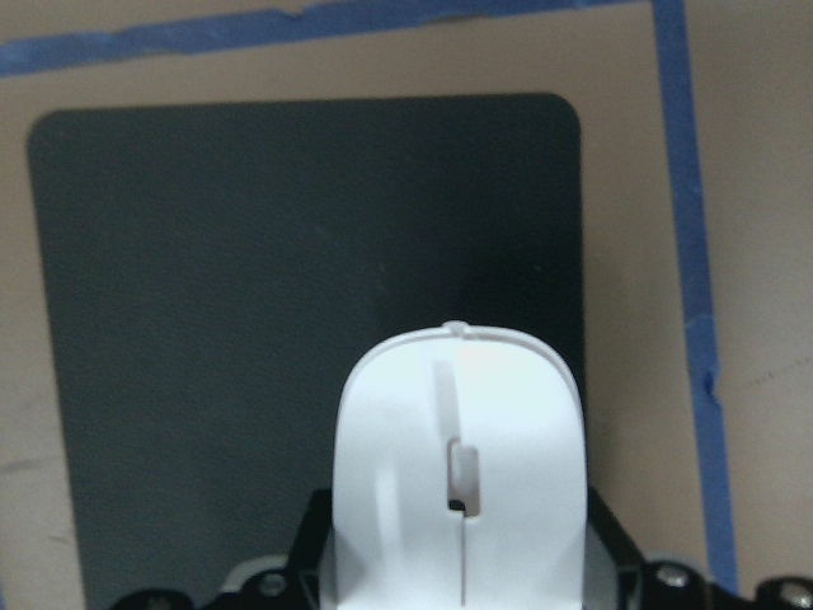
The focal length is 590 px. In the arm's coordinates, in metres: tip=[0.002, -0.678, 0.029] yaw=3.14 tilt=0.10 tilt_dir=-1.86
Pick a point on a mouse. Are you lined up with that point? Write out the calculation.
Mouse: pixel (459, 470)
Going straight down, the gripper lands at: (452, 517)
Offset right in the image ≈ -0.001 m
Offset up in the image ≈ 0.023 m
Image right, in the arm's axes = (cos(yaw), sin(yaw)) = (cos(3.14), sin(3.14)) = (-1.000, 0.002)
Image up, in the arm's axes = (-sin(yaw), cos(yaw)) = (-0.002, -1.000)
Move = offset right · image right + offset up · image up = -0.001 · (-1.000, 0.002) + 0.023 · (-0.002, -1.000) = (0.001, -0.023) m
Target = tip + move = (0.002, -0.678) + (0.001, -0.023) = (0.003, -0.701) m
Length of the move = √(0.001² + (-0.023)²) = 0.023 m
Lined up (within 0.02 m)? 0.023 ≥ 0.02, so no
